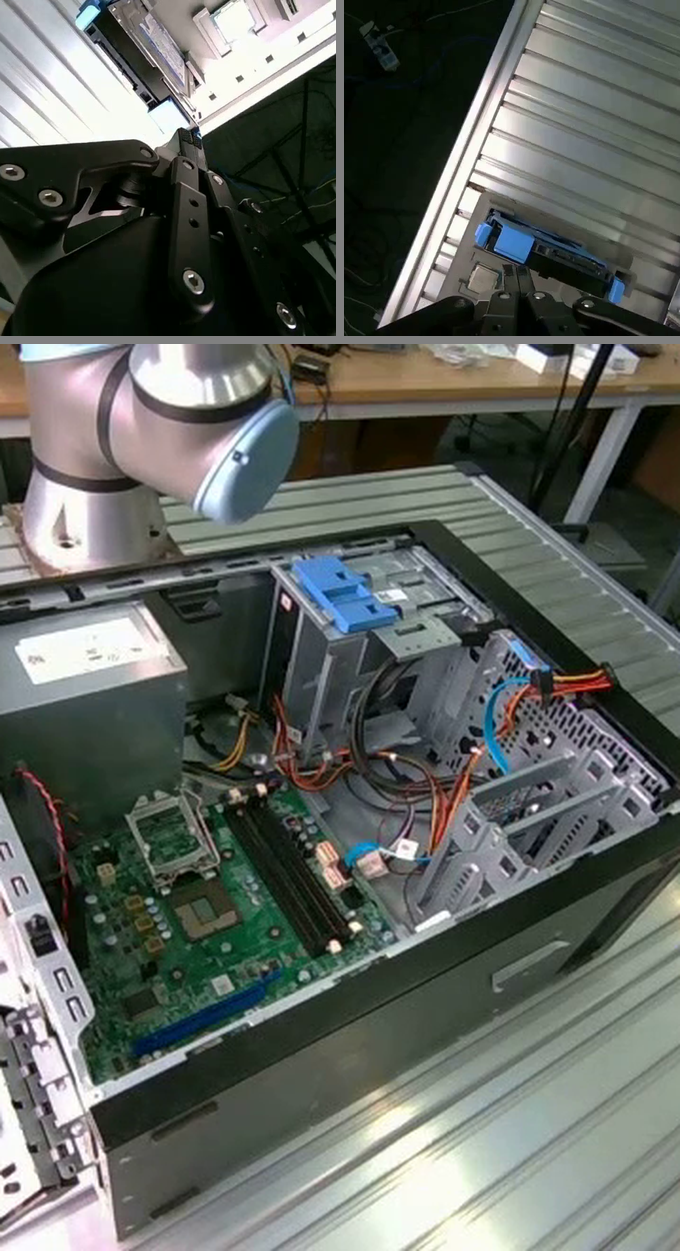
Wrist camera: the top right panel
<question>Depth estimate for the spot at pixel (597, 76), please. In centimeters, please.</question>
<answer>38.5 cm.</answer>
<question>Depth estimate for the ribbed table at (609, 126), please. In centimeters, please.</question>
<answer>38.2 cm.</answer>
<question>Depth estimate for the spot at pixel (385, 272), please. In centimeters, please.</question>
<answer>116.2 cm.</answer>
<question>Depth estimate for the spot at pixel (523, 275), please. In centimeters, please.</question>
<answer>14.2 cm.</answer>
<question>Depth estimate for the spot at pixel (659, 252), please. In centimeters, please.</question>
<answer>37.4 cm.</answer>
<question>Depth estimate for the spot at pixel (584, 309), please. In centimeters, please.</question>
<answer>10.3 cm.</answer>
